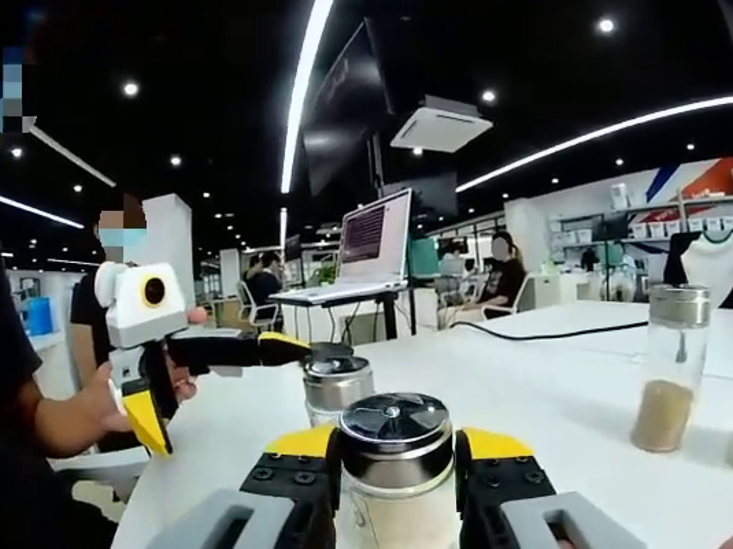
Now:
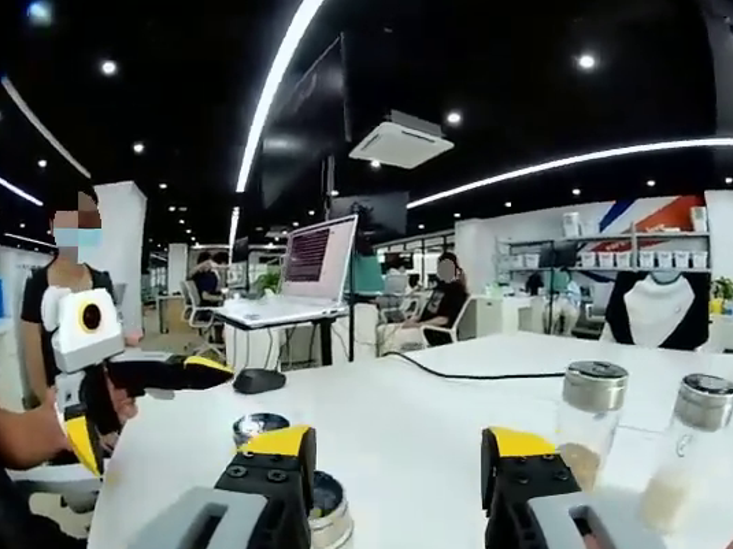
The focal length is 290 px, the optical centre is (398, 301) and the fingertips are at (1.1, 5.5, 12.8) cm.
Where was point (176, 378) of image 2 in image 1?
[246, 355]
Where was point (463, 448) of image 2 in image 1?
[540, 402]
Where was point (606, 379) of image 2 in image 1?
[690, 290]
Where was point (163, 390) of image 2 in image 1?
[231, 367]
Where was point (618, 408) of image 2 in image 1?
[706, 325]
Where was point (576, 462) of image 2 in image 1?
[664, 400]
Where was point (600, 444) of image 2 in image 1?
[690, 375]
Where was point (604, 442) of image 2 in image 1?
[694, 374]
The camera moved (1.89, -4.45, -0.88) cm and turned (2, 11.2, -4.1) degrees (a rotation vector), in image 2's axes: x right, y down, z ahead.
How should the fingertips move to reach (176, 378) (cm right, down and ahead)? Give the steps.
In image 1: (246, 355)
Lens distortion: too large to triangulate
Estimated depth ≈ 19.2 cm
Right of the camera ≈ -19.6 cm
Down from the camera ≈ 6.8 cm
From the fingertips = (right, down, depth) - fingertips = (-19.6, 6.8, 19.2) - (1.1, 5.5, 12.8) = (-20.7, 1.3, 6.4) cm
Between the fingers? no
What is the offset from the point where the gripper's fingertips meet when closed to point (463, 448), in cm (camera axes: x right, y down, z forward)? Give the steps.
In image 1: (540, 402)
Lens distortion: too large to triangulate
Estimated depth ≈ 29.2 cm
Right of the camera ≈ 7.3 cm
Down from the camera ≈ 16.7 cm
From the fingertips = (right, down, depth) - fingertips = (7.3, 16.7, 29.2) - (1.1, 5.5, 12.8) = (6.2, 11.2, 16.4) cm
Between the fingers? no
